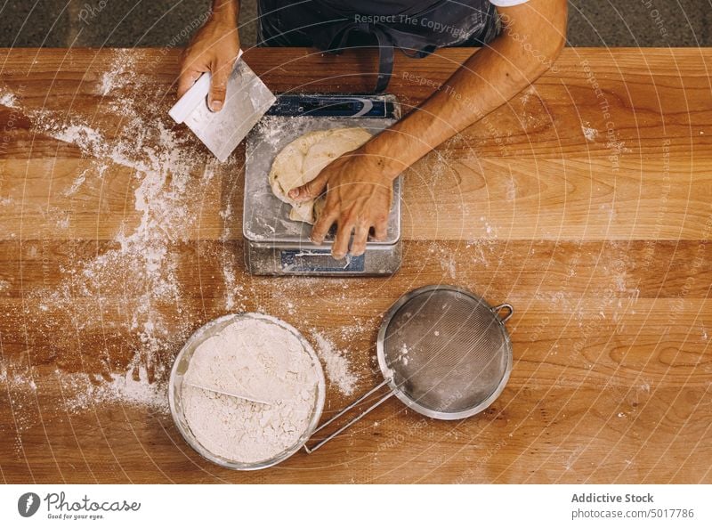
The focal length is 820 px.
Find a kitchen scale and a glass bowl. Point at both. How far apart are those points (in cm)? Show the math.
Kitchen scale: pixel (272, 214), depth ~ 116.4 cm
Glass bowl: pixel (182, 369), depth ~ 116.4 cm
Difference in the image plane ~ 25.4 cm
Depth difference = 116.4 - 116.4 = 0.0 cm
Distance = sqrt(difference in the image plane**2 + depth difference**2) = sqrt(25.4**2 + 0.0**2) = 25.4 cm
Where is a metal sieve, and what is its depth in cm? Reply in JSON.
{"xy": [440, 354], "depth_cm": 119.7}
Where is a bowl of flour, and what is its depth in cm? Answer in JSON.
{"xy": [246, 392], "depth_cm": 115.2}
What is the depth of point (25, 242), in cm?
123.0
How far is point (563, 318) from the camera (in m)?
1.231
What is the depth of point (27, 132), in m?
1.247
